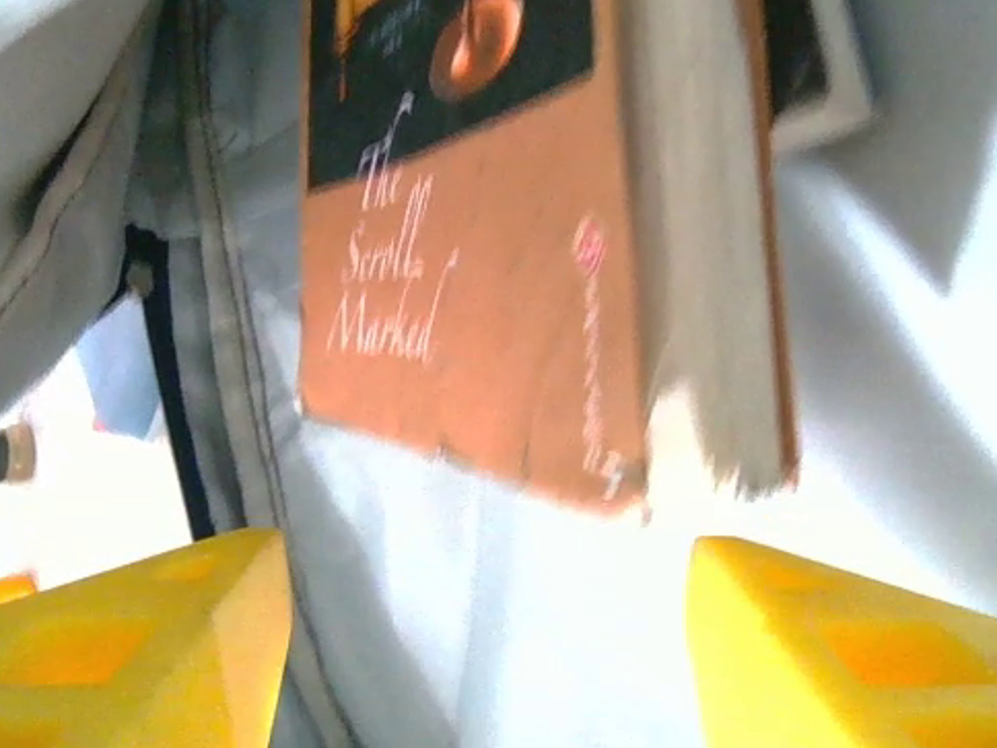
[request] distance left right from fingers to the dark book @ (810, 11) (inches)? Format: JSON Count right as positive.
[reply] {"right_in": 2.0}
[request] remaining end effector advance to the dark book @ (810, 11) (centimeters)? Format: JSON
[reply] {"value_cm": 6.5}
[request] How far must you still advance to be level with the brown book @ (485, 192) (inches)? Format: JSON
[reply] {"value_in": 2.9}
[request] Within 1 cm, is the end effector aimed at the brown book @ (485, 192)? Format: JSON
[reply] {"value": false}
